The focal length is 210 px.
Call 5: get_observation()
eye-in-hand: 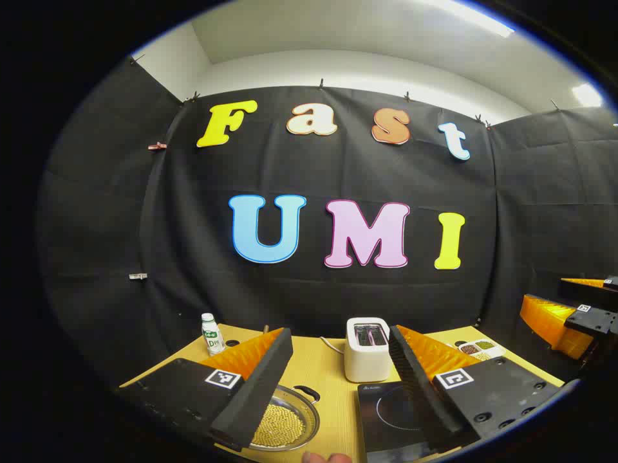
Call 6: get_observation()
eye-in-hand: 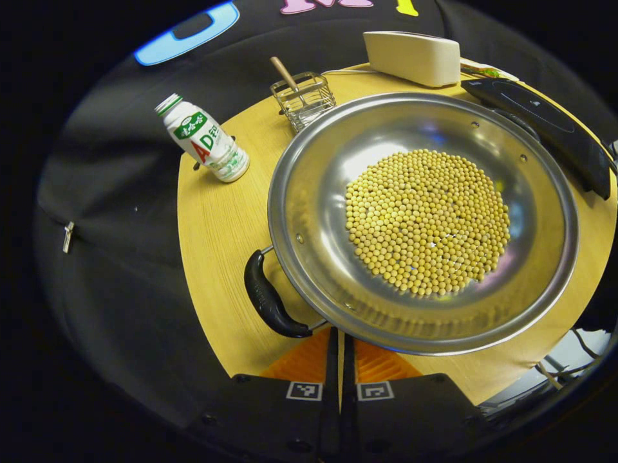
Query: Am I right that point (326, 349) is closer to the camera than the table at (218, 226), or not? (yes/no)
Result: Yes.
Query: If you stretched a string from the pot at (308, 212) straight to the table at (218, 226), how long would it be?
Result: 16.7 centimeters.
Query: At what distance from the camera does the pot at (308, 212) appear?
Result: 16.9 centimeters.
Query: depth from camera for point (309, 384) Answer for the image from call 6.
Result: 6.2 centimeters.
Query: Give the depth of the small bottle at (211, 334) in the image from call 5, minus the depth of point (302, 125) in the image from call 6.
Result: 22.6 centimeters.
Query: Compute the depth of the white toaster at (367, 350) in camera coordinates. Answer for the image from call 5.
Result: 40.9 centimeters.
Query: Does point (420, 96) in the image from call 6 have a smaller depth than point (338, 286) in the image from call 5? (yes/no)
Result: Yes.
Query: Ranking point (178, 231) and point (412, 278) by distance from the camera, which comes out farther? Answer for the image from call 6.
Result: Point (178, 231).
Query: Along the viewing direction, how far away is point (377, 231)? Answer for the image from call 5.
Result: 83.0 centimeters.
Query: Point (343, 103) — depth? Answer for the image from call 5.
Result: 85.9 centimeters.
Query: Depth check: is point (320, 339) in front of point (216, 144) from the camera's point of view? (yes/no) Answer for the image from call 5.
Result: Yes.
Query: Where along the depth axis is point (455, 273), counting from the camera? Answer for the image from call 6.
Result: 13.3 centimeters.
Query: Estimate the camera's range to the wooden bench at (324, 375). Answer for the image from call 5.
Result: 46.4 centimeters.
